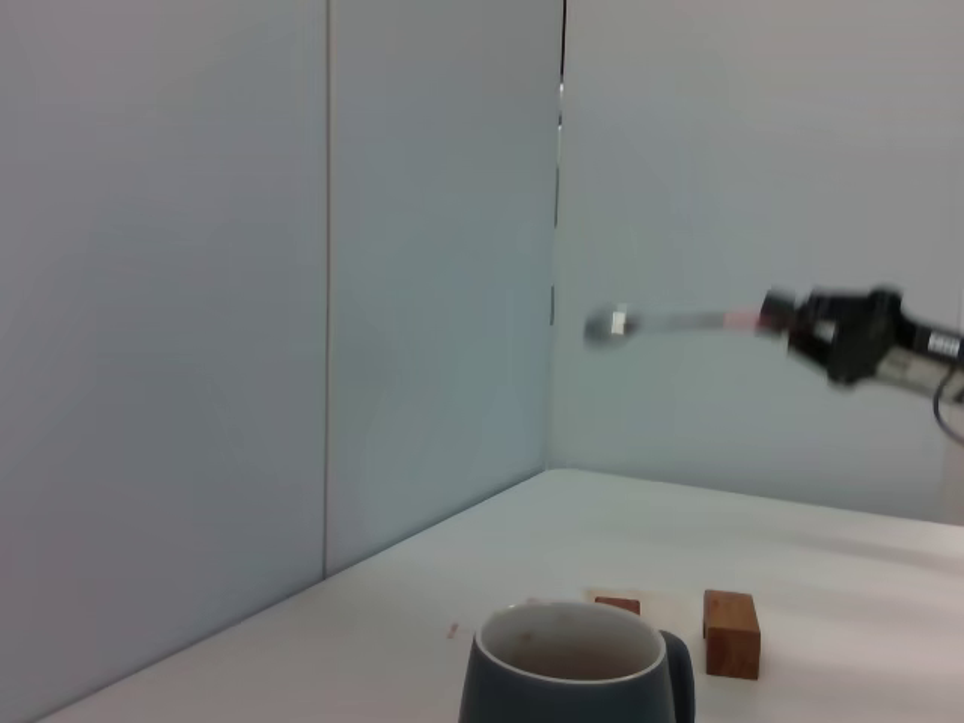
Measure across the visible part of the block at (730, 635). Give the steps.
True span ≈ 3.1 cm
Edge pixels: (704, 635), (759, 635)
Apparent span = 759 - 704 = 55 px
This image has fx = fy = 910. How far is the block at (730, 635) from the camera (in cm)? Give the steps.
Depth = focal length · true span / apparent span = 910 · 3.1 / 55 = 51.3 cm
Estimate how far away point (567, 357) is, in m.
1.031
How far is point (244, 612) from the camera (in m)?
0.609
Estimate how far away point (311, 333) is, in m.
0.652
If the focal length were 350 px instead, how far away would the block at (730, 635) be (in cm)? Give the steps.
Depth = focal length · true span / apparent span = 350 · 3.1 / 55 = 19.7 cm
